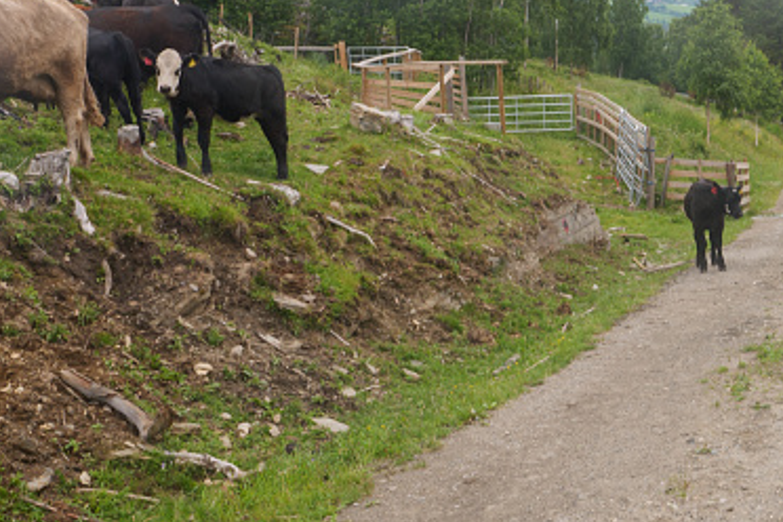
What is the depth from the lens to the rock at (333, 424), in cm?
706.6
